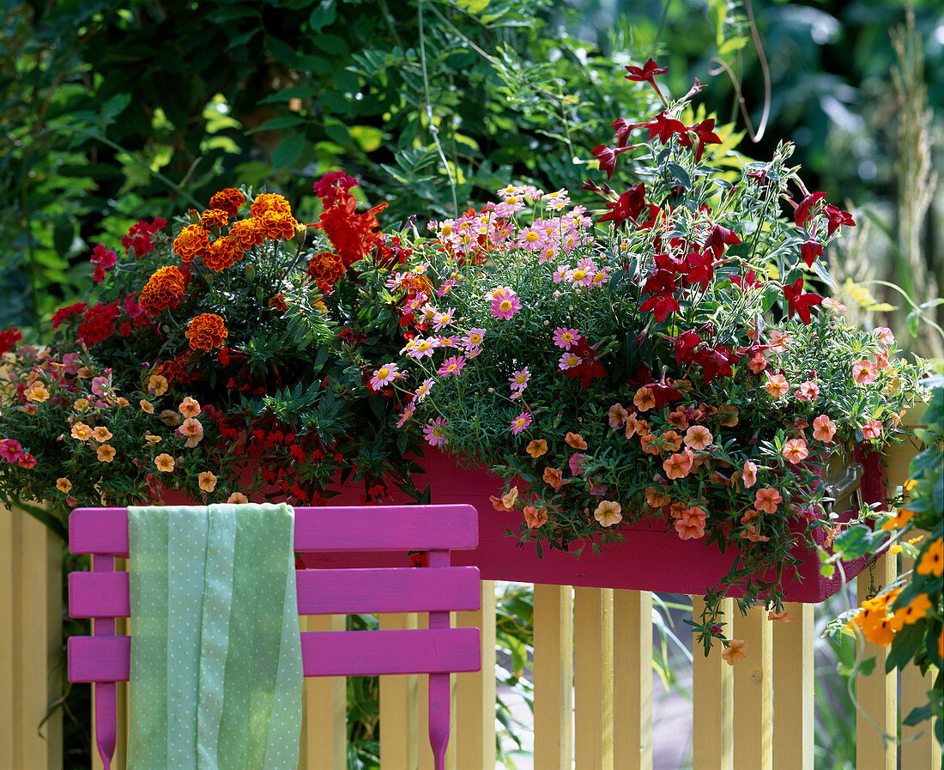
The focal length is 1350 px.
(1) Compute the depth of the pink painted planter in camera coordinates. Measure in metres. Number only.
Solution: 1.43
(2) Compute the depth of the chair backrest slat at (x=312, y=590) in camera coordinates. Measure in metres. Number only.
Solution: 1.32
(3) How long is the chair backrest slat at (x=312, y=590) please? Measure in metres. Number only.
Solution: 0.40
